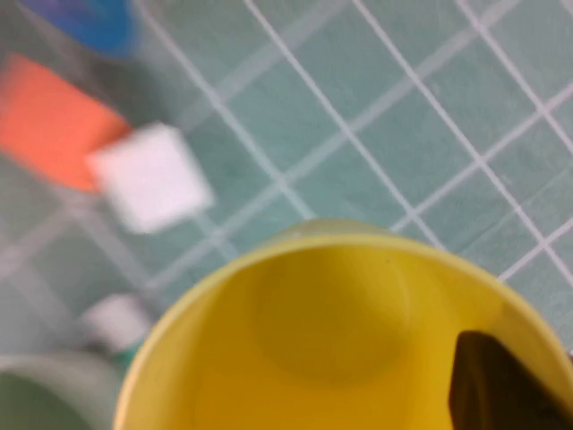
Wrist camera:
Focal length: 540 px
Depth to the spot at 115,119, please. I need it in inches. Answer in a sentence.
The spot at 115,119 has a depth from the camera of 9.3in.
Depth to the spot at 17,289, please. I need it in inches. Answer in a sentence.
The spot at 17,289 has a depth from the camera of 10.2in.
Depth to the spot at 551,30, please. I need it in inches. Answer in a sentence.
The spot at 551,30 has a depth from the camera of 10.7in.
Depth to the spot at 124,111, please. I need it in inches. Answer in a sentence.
The spot at 124,111 has a depth from the camera of 10.3in.
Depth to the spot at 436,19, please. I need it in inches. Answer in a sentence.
The spot at 436,19 has a depth from the camera of 10.6in.
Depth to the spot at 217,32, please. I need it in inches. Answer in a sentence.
The spot at 217,32 has a depth from the camera of 10.3in.
